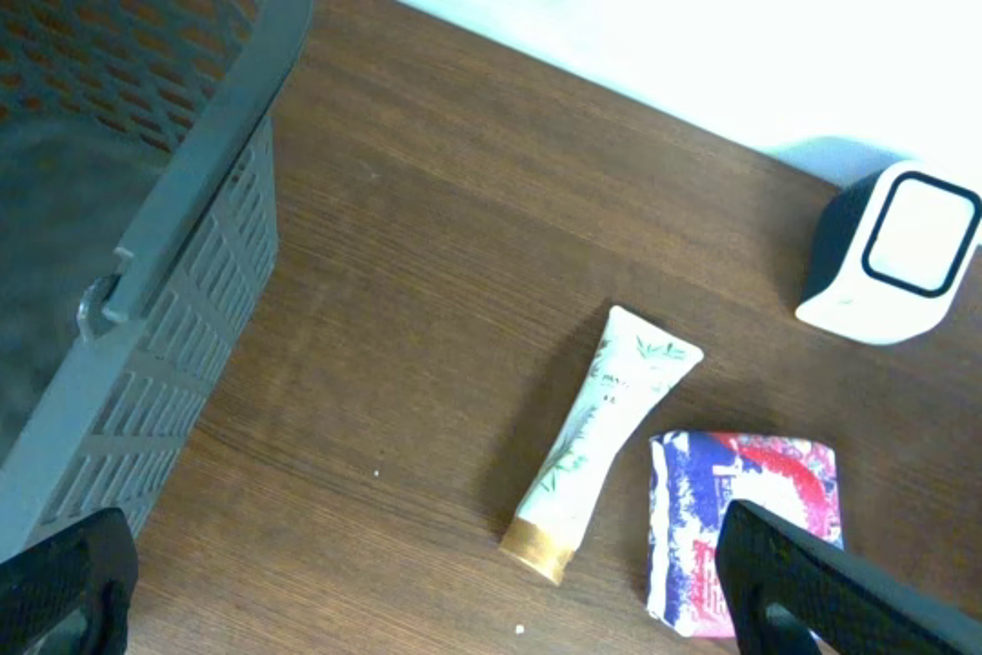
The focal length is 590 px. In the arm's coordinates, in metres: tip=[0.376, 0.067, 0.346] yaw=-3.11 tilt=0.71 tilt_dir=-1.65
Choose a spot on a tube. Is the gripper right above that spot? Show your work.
Tube: at (644, 357)
Going straight down, the gripper lands at: (379, 491)
Error right in the picture ≈ 0.199 m
Error up in the picture ≈ 0.103 m
Picture right, in the arm's axes = (cos(yaw), sin(yaw)) = (cos(-3.11), sin(-3.11)) = (-1.000, -0.032)
Picture up, in the arm's axes = (-sin(yaw), cos(yaw)) = (0.032, -1.000)
Move = error right · picture right + error up · picture up = 0.199 · (-1.000, -0.032) + 0.103 · (0.032, -1.000) = (-0.196, -0.109) m
Goal = tip + move = (0.376, 0.067) + (-0.196, -0.109) = (0.180, -0.042) m
Distance to move = √((-0.196)² + (-0.109)²) = 0.224 m
Lined up (within 0.02 m)? 0.224 ≥ 0.02, so no
